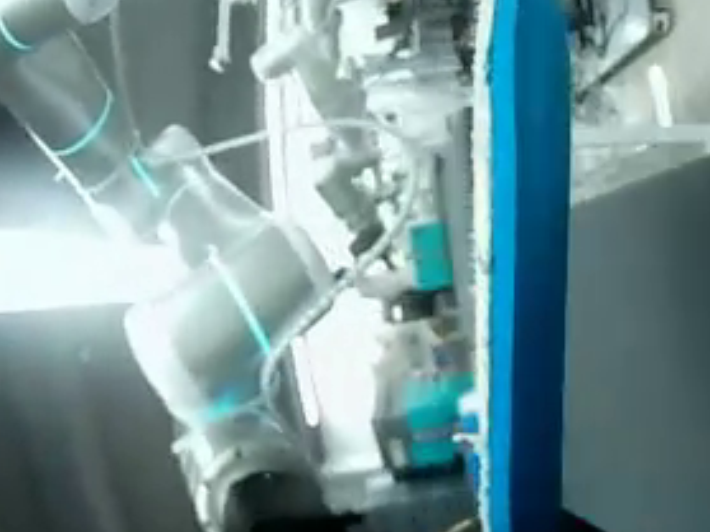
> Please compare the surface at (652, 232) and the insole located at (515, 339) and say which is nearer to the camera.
The insole located at (515, 339).
